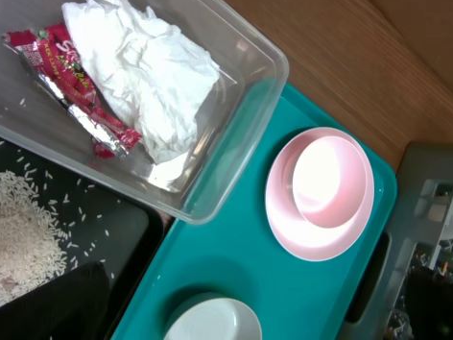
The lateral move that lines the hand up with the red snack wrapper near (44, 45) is 0.19 m left.
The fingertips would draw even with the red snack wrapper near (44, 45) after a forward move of 0.22 m.
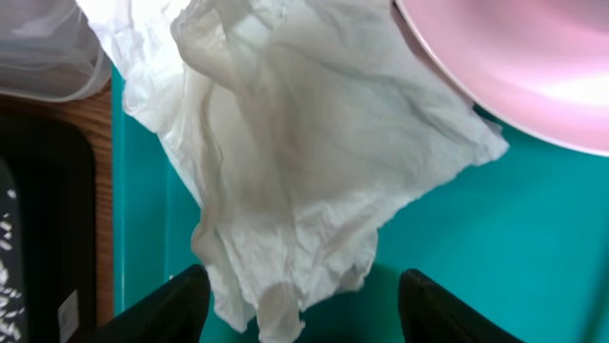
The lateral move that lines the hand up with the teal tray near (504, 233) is 0.08 m right.
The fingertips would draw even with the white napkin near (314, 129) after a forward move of 0.03 m.
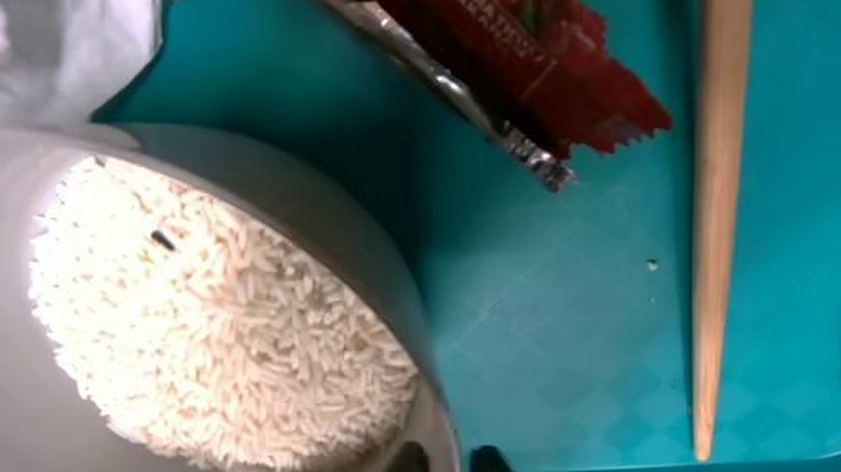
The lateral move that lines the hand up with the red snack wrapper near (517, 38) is 0.01 m right.
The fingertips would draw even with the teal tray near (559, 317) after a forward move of 0.04 m.
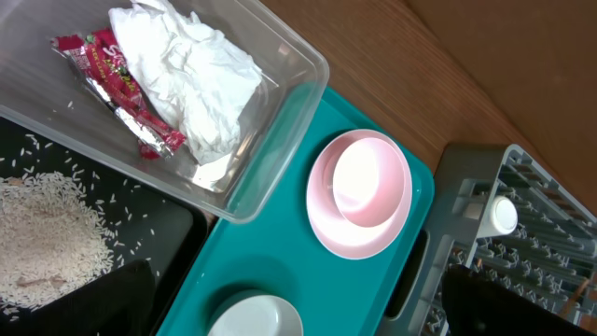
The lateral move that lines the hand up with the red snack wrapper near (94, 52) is 0.19 m left.
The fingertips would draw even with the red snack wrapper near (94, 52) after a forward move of 0.22 m.
